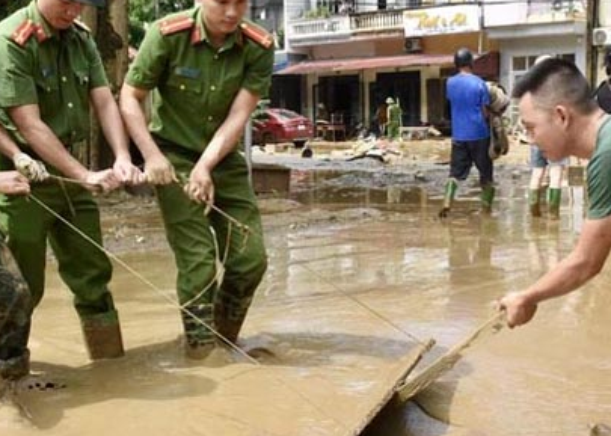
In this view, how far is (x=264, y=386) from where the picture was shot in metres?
4.23

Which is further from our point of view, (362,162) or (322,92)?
(322,92)

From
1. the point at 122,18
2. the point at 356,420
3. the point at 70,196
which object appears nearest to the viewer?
the point at 356,420

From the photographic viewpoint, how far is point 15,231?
4.44m

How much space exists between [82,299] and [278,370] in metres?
0.94

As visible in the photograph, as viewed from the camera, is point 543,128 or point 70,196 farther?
point 70,196

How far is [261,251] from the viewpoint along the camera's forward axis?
4.81 meters

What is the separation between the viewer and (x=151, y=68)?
471 centimetres

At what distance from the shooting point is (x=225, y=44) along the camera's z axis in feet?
15.6

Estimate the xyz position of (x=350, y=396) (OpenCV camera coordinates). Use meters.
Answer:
(0.18, 0.71, 4.14)

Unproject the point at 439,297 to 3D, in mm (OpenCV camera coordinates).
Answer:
(830, 494, 6410)

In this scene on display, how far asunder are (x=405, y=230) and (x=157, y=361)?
5407mm

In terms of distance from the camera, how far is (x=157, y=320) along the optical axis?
5.83 meters

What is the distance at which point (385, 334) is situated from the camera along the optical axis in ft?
17.7

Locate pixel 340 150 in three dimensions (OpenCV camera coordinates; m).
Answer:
(0.94, -1.82, 28.16)

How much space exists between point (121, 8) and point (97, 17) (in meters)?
0.67

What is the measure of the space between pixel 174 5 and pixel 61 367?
12.7 m

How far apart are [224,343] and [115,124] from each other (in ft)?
3.59

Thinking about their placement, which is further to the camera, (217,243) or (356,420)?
(217,243)

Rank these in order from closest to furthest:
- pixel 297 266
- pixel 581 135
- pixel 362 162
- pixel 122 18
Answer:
pixel 581 135
pixel 297 266
pixel 122 18
pixel 362 162

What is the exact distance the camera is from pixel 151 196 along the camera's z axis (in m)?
12.2

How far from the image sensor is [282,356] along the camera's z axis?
4.88 metres

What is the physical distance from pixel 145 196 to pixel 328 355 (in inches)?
298
